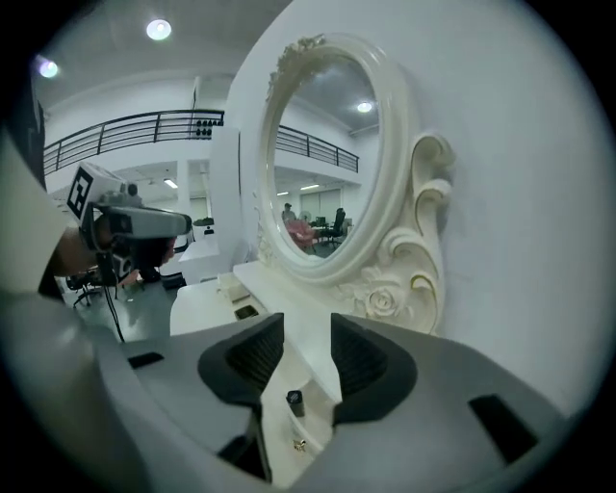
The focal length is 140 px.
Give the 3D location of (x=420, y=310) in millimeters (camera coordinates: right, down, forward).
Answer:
(162, 95, 167)

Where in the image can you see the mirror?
(322,173)

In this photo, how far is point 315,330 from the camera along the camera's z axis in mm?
275

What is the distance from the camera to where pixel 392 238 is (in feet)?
0.62

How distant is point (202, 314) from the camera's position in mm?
420

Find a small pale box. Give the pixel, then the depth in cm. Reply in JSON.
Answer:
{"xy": [231, 286], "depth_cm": 49.1}

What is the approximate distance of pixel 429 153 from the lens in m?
0.12

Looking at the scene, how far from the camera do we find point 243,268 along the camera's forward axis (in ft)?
2.02

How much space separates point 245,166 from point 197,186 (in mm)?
3507

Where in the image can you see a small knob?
(300, 444)

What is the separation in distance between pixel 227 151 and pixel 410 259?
4.895 feet

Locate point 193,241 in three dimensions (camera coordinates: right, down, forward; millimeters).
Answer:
(-1948, -61, 2125)

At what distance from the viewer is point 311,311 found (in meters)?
0.34

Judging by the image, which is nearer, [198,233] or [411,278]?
[411,278]

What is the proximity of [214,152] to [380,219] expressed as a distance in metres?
1.43

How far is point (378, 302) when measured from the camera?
8.04 inches

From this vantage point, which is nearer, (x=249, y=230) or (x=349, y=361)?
(x=349, y=361)

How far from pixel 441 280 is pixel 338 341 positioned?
0.547 feet

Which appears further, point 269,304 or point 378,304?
point 269,304

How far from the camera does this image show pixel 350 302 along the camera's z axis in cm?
27.5
